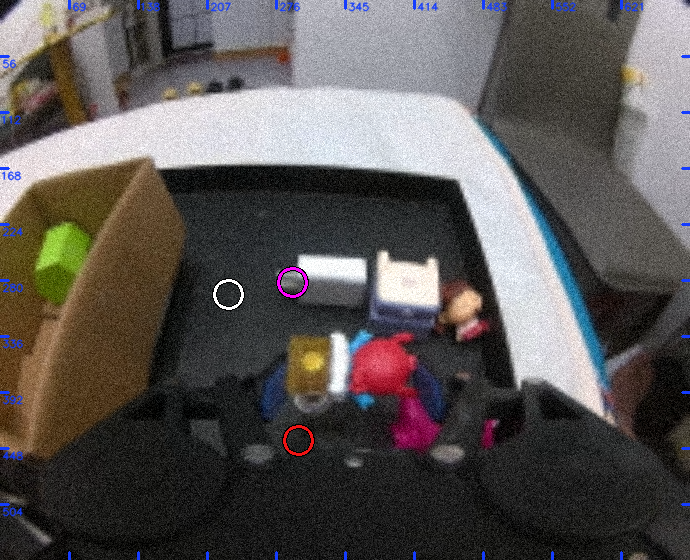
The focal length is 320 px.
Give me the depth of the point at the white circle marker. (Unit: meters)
0.238 meters
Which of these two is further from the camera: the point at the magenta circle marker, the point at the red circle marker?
the point at the magenta circle marker
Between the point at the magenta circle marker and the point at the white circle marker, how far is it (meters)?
0.055 meters
